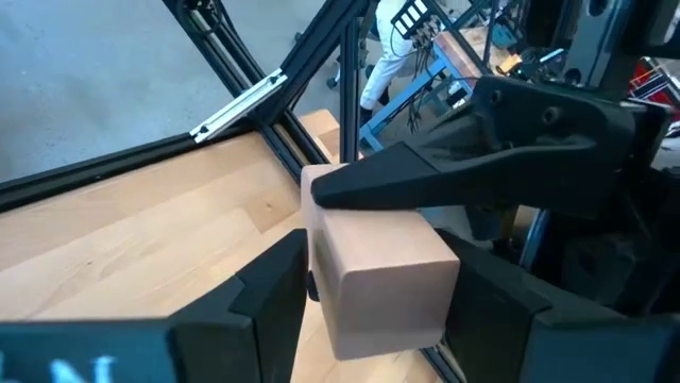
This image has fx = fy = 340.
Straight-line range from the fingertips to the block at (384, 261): 2.8 centimeters.
